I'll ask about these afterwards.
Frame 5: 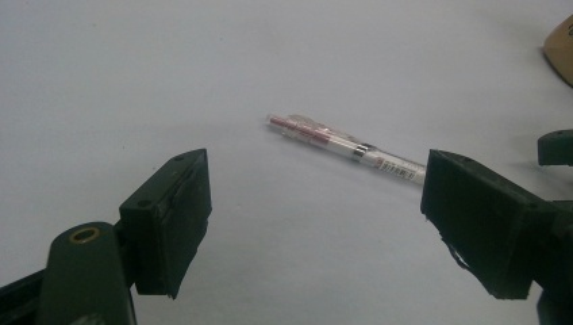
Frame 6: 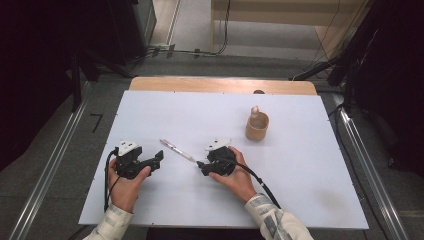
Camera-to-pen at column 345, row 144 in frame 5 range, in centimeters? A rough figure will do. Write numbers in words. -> Seventeen centimetres
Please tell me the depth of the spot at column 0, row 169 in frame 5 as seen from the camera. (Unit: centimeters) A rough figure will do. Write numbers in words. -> Thirteen centimetres
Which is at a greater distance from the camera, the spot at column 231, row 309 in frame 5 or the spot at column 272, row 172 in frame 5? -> The spot at column 272, row 172 in frame 5
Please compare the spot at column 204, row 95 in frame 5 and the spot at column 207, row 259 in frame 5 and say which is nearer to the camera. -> The spot at column 207, row 259 in frame 5
